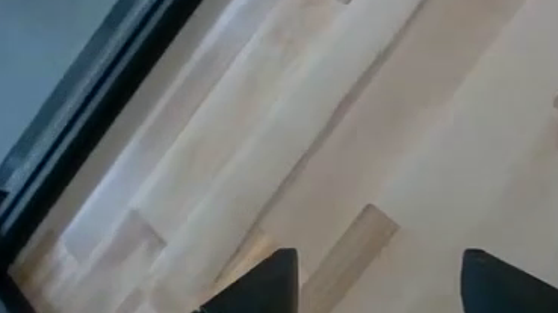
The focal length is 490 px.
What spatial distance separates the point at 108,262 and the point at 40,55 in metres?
1.69

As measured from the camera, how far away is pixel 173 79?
35.1 centimetres

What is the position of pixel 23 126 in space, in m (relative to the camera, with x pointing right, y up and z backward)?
(-0.848, 0.098, -1.750)

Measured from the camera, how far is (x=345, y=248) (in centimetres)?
26.5

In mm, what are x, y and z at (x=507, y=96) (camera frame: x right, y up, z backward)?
(121, 32, -249)

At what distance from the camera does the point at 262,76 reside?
1.048 feet

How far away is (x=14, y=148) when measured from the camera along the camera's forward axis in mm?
1739

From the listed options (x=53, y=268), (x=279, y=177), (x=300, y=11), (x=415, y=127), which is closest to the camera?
(x=415, y=127)

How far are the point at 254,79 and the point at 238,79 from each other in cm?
1.2

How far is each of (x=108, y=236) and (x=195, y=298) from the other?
83 millimetres

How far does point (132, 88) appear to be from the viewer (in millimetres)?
361

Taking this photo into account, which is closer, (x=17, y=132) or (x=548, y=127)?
(x=548, y=127)

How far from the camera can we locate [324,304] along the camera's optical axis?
0.26 metres

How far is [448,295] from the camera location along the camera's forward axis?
9.25 inches

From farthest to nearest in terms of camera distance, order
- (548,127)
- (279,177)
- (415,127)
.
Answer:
(279,177) → (415,127) → (548,127)

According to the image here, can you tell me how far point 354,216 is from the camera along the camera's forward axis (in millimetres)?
268

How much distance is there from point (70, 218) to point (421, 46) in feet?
0.86

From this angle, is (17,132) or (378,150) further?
(17,132)

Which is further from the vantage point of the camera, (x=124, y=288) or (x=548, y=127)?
(x=124, y=288)

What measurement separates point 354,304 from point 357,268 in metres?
0.02

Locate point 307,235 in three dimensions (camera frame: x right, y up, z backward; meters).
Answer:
(0.017, -0.045, -0.277)

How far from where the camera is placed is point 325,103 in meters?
0.29

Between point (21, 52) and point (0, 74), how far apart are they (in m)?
0.11
